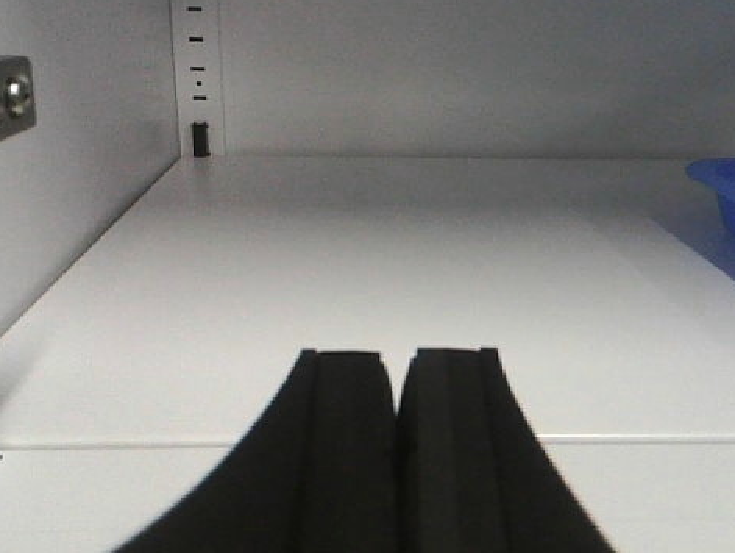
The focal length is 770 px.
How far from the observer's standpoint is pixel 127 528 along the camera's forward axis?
0.616ft

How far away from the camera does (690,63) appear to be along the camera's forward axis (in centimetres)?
52.9

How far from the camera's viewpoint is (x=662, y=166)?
0.523 m

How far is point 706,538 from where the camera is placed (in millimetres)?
182

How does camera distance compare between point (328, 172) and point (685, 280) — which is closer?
point (685, 280)

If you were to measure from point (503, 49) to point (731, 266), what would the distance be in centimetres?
24.6

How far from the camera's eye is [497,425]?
3.78 inches

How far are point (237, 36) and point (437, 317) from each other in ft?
1.006

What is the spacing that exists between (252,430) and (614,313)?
0.228 meters

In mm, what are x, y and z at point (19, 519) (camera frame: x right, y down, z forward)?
(-80, 55, 188)

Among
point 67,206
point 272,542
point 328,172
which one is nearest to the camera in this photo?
point 272,542

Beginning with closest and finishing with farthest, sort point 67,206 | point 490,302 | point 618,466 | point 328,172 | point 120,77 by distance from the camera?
point 618,466 → point 490,302 → point 67,206 → point 120,77 → point 328,172

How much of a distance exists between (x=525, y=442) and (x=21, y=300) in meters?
0.247

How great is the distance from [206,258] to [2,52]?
0.119 metres

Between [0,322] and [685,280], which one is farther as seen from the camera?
[685,280]

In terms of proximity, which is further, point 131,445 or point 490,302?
point 490,302

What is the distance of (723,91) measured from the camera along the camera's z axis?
1.761 ft

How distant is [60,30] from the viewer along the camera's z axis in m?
0.317

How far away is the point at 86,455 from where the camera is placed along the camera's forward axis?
21.1 cm

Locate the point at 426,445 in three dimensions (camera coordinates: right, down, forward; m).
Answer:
(0.007, 0.019, 0.090)

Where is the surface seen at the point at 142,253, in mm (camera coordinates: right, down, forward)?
(-101, -11, 353)

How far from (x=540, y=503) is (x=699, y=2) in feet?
1.718

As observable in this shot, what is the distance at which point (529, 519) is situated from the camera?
3.21 inches
